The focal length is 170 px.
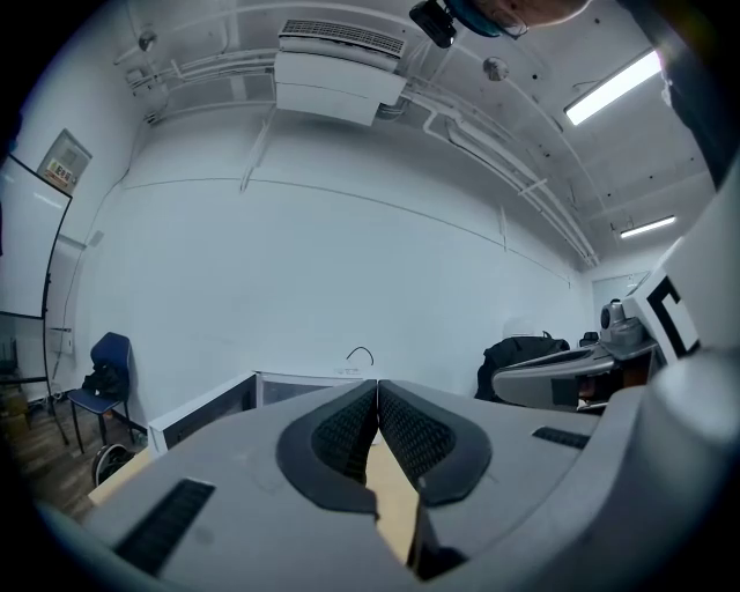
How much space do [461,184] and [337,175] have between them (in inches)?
53.47

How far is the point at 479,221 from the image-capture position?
160.1 cm

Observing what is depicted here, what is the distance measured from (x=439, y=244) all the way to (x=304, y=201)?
110.5cm

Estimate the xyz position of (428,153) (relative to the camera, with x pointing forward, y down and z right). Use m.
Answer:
(1.536, -1.531, 0.596)

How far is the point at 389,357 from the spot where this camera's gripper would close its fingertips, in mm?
1096

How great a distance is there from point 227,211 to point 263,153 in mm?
592

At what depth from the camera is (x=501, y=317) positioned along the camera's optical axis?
1.54 m

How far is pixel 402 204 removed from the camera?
1331mm

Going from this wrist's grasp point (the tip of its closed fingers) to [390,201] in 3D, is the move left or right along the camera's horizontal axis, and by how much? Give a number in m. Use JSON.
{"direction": "right", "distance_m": 0.128}

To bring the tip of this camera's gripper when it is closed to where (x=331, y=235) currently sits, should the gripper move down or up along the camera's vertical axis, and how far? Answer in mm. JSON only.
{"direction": "up", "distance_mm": 449}

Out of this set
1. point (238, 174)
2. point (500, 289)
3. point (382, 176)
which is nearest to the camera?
point (238, 174)

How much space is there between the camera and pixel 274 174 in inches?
40.66

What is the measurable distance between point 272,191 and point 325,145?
65.9 cm

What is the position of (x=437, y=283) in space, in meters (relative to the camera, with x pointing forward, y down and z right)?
(1.330, -0.084, 0.510)

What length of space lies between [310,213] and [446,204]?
1243 mm

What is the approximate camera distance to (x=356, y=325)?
3.582 ft

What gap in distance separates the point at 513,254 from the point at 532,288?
1.931 feet

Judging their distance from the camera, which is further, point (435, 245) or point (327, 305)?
point (435, 245)

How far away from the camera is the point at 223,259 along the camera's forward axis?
2.851 feet

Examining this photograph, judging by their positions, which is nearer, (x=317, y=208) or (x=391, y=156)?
(x=317, y=208)

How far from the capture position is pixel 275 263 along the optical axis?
3.204ft

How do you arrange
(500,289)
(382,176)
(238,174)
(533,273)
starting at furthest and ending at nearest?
(533,273) > (500,289) > (382,176) > (238,174)

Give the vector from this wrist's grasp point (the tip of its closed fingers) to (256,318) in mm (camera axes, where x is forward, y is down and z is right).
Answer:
(792, 88, -691)

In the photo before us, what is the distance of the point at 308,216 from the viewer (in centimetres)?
107.7

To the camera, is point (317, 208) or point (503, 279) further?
point (503, 279)

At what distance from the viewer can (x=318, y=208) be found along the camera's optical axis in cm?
110.6

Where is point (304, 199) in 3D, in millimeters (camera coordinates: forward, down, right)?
(1082, -663, -477)
